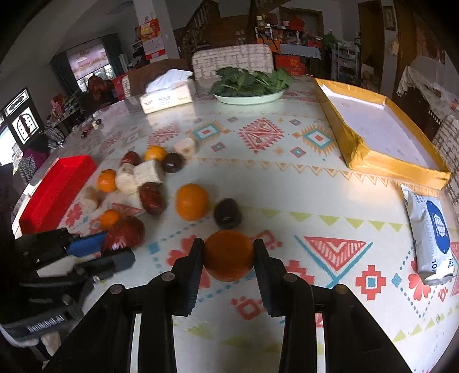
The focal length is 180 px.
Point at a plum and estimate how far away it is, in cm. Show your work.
Location: (227, 212)
Opposite edges: (214, 220), (239, 208)
Size in pixels = sqrt((239 - 214)^2 + (220 - 208)^2) = 28 px
Physical size: about 2.4 cm
Distance = focal length * physical size / size in pixels = 180 * 2.4 / 28 = 15.4 cm
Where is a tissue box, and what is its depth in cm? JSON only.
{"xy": [168, 96], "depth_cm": 37.9}
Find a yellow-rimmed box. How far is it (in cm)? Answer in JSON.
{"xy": [356, 149], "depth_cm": 15.9}
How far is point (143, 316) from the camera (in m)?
0.051
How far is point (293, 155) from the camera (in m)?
0.214
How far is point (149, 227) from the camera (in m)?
0.179
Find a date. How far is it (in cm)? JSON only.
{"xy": [152, 198], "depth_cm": 17.6}
